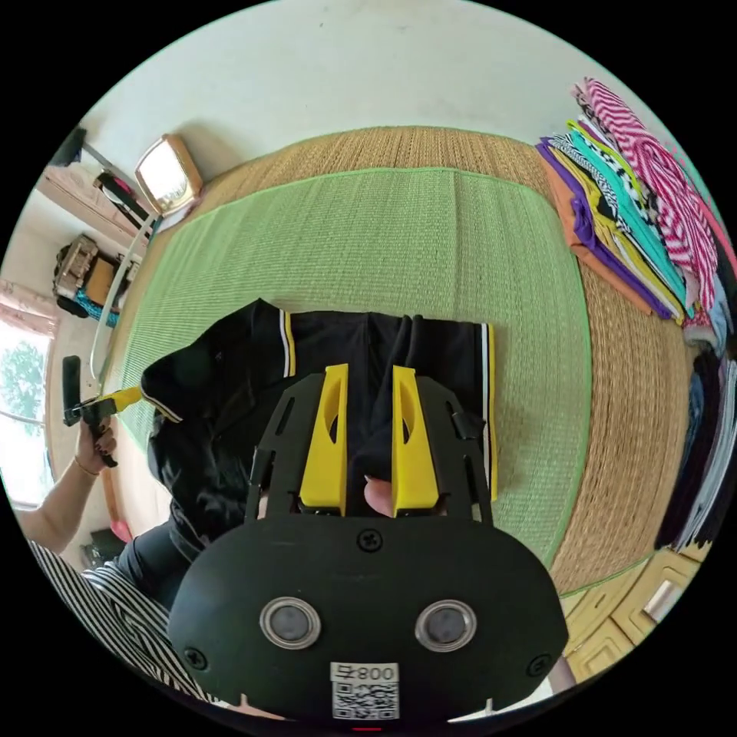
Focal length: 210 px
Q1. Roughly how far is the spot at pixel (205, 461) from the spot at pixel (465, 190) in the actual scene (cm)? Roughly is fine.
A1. ~87 cm.

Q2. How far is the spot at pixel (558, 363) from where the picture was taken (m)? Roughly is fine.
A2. ~0.28 m.

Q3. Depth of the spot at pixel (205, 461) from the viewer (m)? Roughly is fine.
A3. ~0.37 m.

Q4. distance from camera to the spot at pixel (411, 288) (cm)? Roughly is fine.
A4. ~36 cm.

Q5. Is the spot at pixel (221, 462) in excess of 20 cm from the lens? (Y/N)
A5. Y.

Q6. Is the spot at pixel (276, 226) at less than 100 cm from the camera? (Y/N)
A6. Y.

